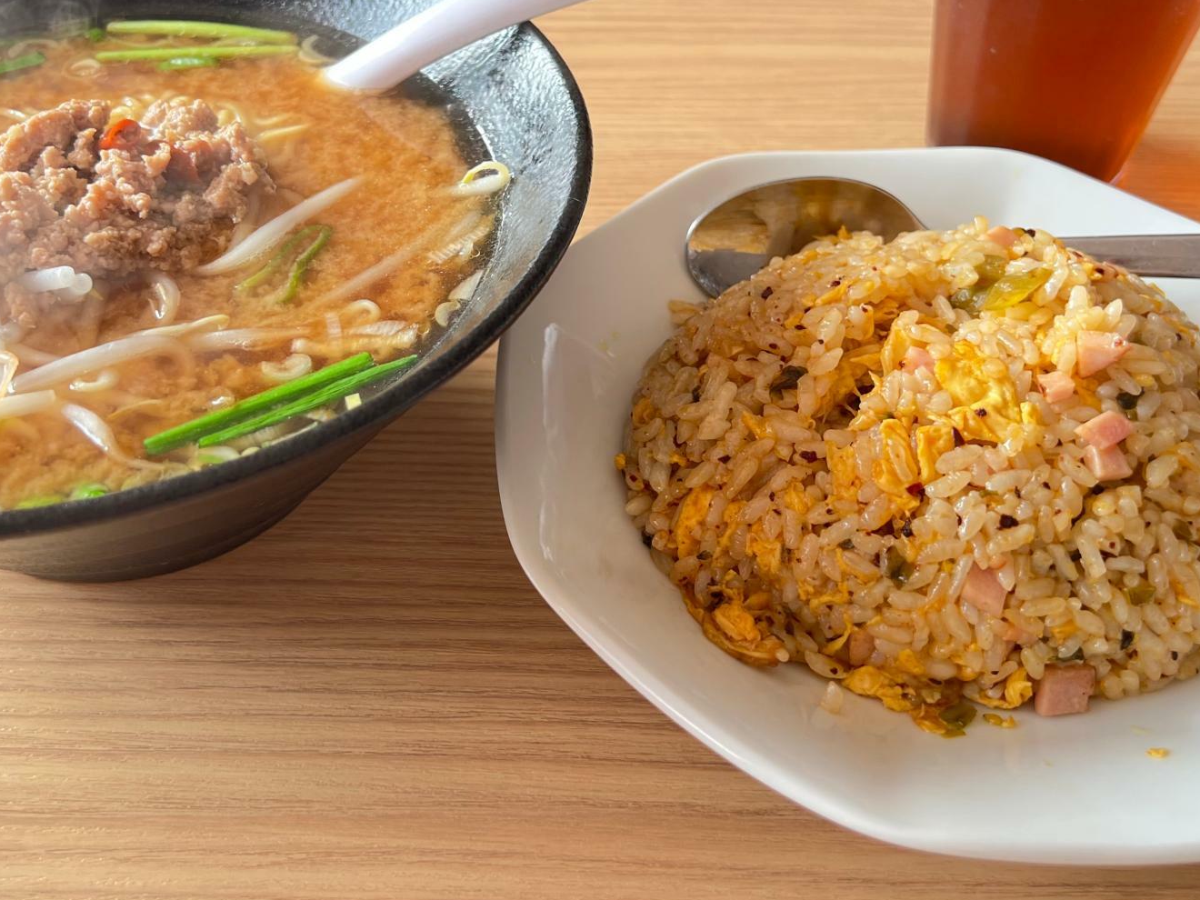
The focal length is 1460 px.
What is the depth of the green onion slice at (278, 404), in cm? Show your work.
Endpoints: (152, 456), (404, 357)
Physical span ≈ 5.3 cm
Span in the image = √((404 - 152)² + (456 - 357)²) = 271 px
Depth = focal length · physical span / span in the image = 1460 · 5.3 / 271 = 28.6 cm
